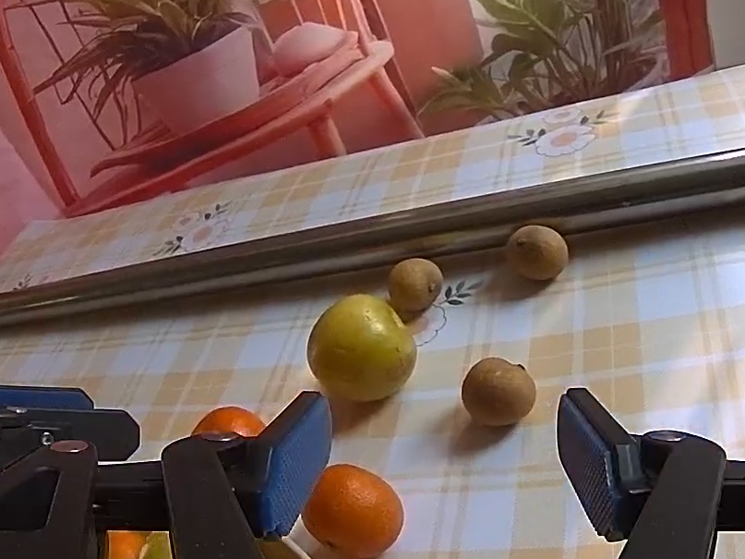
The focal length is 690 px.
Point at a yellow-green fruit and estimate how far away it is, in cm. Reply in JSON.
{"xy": [363, 353], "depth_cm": 28.1}
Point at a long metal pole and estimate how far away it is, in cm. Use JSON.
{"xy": [609, 211], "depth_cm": 32.6}
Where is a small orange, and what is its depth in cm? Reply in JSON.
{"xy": [353, 511], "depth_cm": 22.5}
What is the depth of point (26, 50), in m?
0.605
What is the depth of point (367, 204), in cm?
44.1
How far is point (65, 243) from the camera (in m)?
0.573
